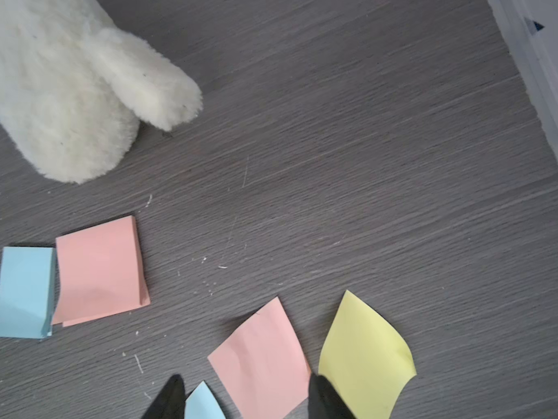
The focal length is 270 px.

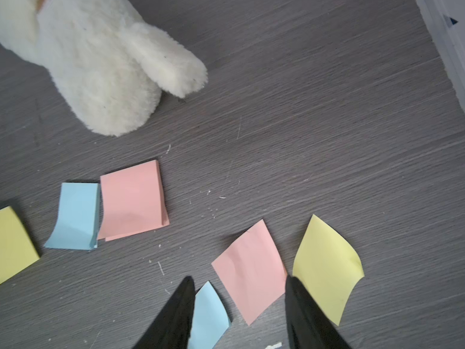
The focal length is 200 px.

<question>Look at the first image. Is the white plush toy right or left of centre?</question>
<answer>left</answer>
